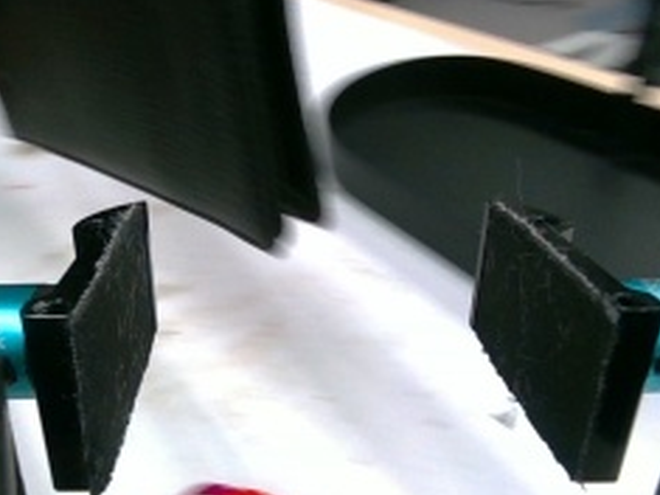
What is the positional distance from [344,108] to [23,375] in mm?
368

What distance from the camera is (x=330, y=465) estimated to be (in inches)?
8.58

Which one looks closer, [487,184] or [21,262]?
[21,262]

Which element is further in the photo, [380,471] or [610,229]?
[610,229]

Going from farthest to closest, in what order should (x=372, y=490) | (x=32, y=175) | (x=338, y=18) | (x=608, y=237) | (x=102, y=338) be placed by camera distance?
(x=338, y=18) > (x=32, y=175) > (x=608, y=237) > (x=372, y=490) > (x=102, y=338)

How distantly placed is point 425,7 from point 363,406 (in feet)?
8.778

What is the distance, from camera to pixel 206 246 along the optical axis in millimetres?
325

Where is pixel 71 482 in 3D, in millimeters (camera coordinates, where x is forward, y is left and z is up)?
(73, 33, -30)

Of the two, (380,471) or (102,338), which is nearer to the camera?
(102,338)

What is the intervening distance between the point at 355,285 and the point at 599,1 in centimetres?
268.9

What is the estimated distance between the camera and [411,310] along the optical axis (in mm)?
280

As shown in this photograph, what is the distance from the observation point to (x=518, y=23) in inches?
95.67

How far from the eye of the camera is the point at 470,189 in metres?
0.355

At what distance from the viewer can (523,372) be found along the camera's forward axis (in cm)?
10.2

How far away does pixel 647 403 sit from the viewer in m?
0.238

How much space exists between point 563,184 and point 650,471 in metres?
0.180

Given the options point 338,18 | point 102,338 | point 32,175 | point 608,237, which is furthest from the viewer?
point 338,18

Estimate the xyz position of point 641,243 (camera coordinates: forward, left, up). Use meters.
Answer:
(0.311, -0.149, 0.001)

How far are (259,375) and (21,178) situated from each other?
0.246 m

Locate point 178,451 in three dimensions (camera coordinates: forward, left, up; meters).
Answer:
(0.223, 0.058, -0.077)

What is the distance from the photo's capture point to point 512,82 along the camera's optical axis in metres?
0.414

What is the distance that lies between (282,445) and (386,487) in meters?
0.041

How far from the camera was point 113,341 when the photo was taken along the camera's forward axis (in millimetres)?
82
